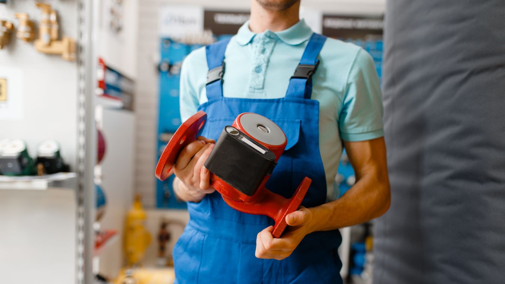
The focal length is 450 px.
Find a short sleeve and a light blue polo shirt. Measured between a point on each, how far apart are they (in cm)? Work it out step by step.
Short sleeve: at (361, 102), depth ≈ 104.9 cm
Light blue polo shirt: at (272, 80), depth ≈ 107.4 cm
Difference across the image ≈ 21.2 cm
Depth difference = 107.4 - 104.9 = 2.5 cm
Total distance = √(difference across the image² + depth difference²) = √(21.2² + 2.5²) = 21.3 cm
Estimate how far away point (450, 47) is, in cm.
98.9
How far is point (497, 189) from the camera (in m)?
0.875
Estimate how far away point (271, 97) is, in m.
1.057
